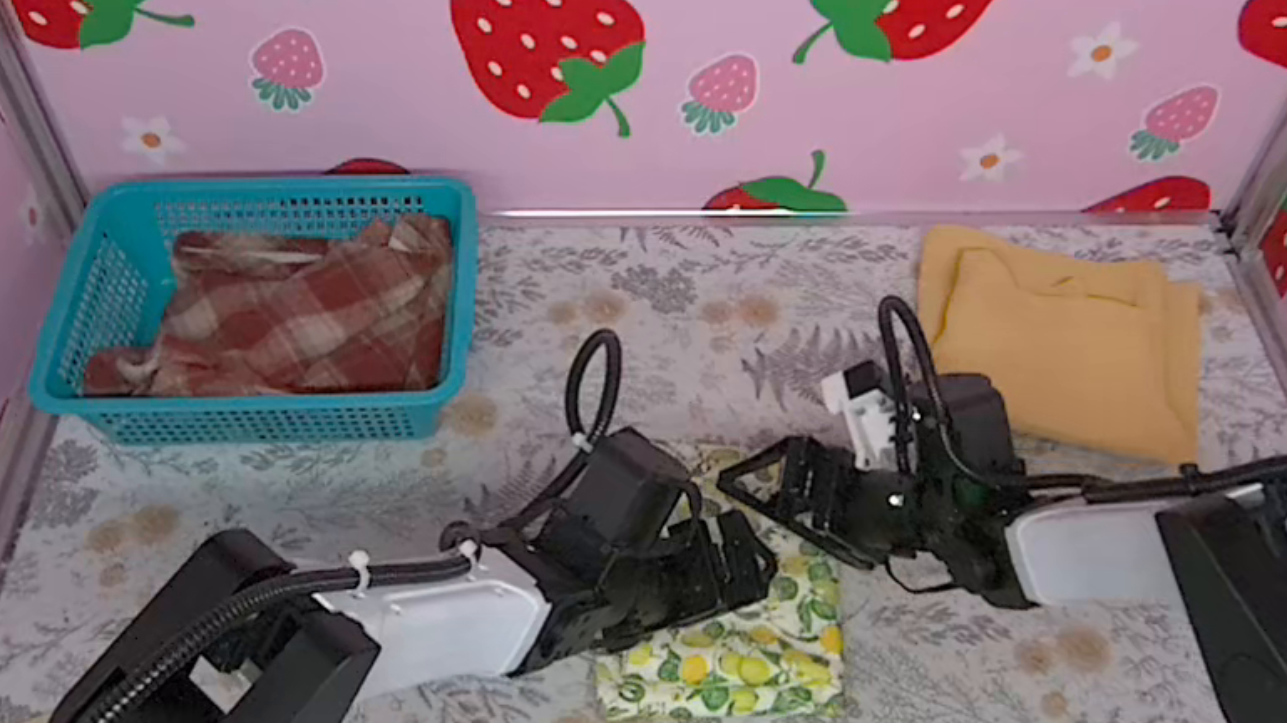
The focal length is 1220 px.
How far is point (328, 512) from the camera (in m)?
1.028
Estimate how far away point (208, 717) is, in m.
0.502
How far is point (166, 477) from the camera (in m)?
1.053
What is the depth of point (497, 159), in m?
1.209
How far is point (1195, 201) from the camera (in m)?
1.276
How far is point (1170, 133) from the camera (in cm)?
120.8
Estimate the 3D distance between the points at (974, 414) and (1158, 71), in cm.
53.1
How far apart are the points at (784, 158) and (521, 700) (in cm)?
59.2
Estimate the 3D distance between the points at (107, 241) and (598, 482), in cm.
61.1
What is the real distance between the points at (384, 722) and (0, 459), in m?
0.468
